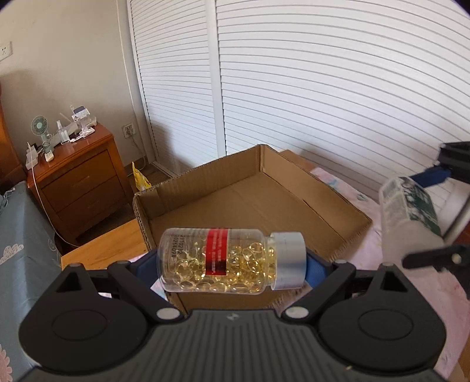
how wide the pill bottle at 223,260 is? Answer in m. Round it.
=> 0.04 meters
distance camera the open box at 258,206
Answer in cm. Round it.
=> 36 centimeters
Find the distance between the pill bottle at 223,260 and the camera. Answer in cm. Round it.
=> 12 centimeters
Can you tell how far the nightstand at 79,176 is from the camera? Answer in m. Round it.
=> 0.82 meters
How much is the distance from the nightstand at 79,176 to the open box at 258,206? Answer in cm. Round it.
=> 88 centimeters
